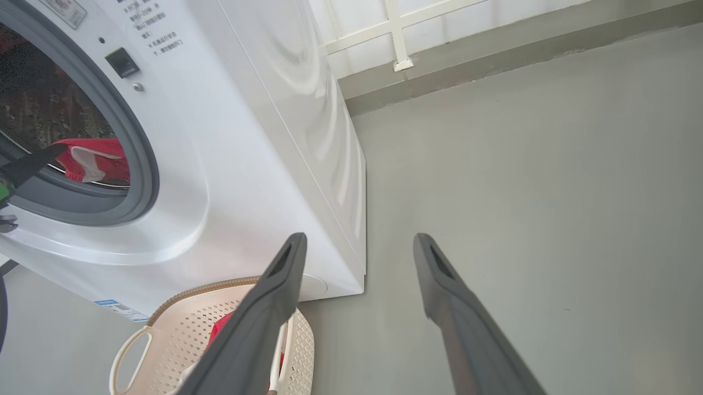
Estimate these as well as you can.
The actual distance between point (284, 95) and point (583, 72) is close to 901 mm.
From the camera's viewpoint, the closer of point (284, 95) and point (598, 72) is point (284, 95).
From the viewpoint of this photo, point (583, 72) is 748 mm away.
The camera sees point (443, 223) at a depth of 553 mm.
